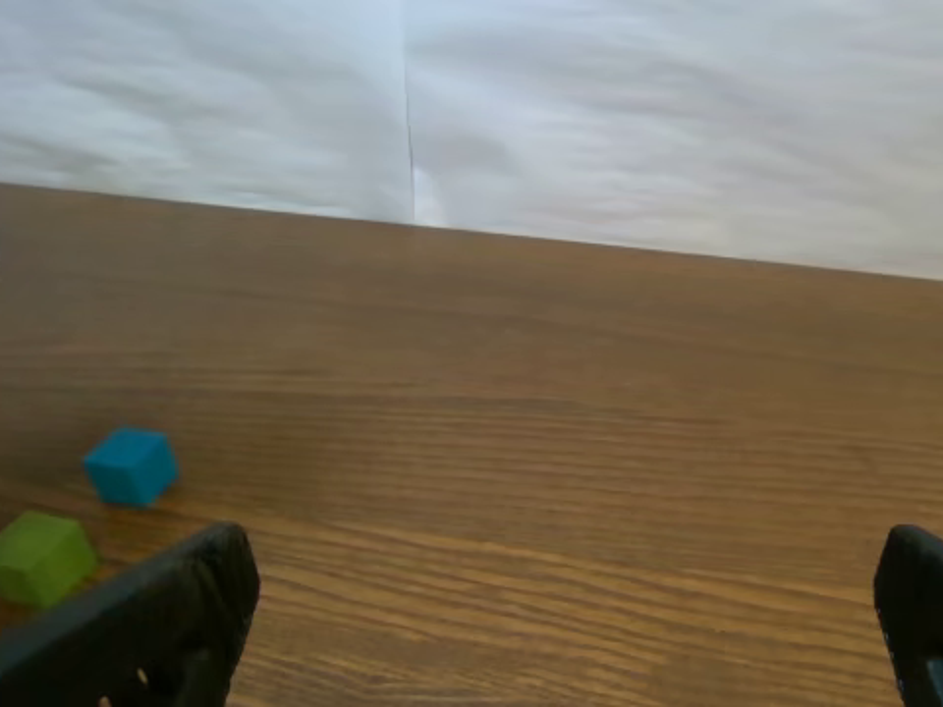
Input: From the wrist camera view, how far is the blue cube located at (128, 466) from the fingertips (metres)? Leave out the unit.
Output: 0.303
